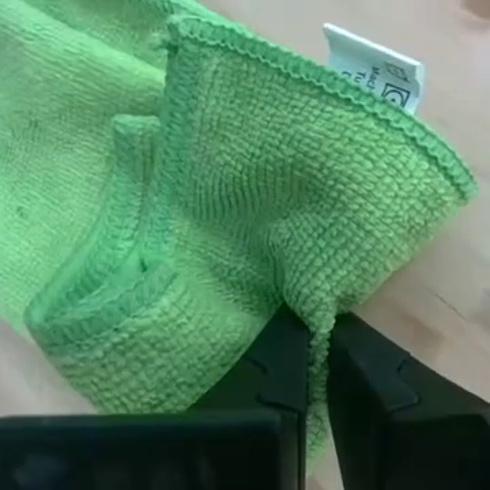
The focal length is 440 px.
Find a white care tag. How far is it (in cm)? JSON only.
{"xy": [372, 67], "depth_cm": 9.7}
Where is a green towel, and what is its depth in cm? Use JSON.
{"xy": [188, 204], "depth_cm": 11.1}
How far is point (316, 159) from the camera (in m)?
0.092
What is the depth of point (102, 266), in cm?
12.3
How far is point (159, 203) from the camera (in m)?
0.115
